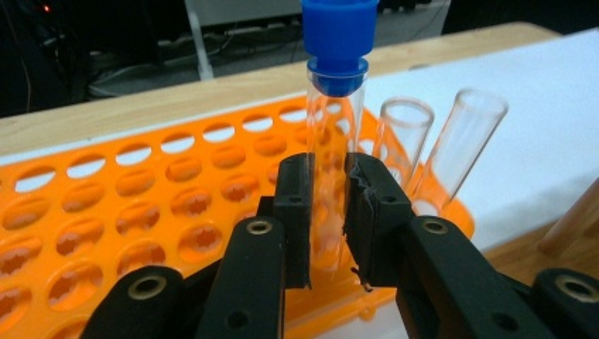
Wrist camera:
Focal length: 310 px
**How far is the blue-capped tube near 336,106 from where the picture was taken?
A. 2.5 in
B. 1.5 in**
A.

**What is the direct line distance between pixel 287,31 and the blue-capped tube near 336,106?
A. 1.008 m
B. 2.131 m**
B.

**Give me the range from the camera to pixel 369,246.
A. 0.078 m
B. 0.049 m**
A.

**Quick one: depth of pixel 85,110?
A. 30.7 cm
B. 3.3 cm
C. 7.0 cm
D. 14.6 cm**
A.

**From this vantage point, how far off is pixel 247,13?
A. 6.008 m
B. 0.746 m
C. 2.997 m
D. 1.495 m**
D.

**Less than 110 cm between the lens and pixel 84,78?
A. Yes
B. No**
B.

